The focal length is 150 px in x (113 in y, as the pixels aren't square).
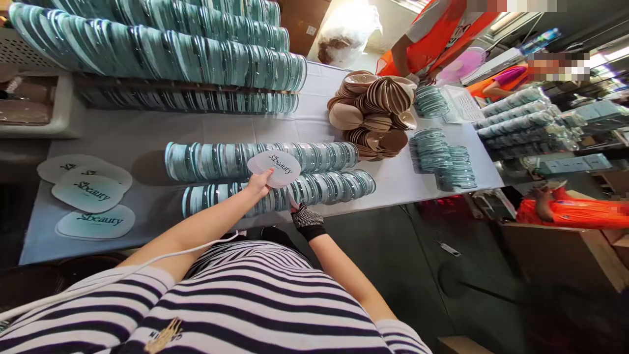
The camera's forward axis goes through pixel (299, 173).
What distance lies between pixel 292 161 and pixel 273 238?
0.995 metres

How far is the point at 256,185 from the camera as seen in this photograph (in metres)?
0.421

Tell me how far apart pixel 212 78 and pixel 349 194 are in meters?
0.711

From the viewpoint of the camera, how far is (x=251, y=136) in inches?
26.87

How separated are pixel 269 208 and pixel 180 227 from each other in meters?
0.253

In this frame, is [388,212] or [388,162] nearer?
[388,162]

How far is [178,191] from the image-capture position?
1.714ft

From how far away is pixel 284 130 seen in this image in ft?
2.441

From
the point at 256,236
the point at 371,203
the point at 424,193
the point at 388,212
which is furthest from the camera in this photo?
the point at 388,212

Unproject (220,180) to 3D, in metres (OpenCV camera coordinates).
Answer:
(-0.297, 0.034, 0.584)

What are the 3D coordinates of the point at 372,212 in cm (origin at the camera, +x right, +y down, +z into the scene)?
(80.5, 56.3, 170.1)

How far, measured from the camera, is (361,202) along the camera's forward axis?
0.733 meters

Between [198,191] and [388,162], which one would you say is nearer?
[198,191]

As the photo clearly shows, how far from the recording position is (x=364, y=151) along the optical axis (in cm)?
73.6

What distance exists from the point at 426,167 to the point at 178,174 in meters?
1.232

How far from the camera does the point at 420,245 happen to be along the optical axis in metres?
1.904

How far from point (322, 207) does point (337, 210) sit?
2.79 inches

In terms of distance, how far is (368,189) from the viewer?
635mm

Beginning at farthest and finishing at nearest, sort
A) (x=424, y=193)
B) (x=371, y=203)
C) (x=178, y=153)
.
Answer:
(x=424, y=193)
(x=371, y=203)
(x=178, y=153)

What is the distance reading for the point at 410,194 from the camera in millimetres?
835

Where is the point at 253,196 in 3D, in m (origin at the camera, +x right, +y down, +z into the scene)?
(-0.120, 0.077, 0.404)

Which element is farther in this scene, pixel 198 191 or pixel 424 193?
pixel 424 193

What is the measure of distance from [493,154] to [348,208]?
6.113 feet
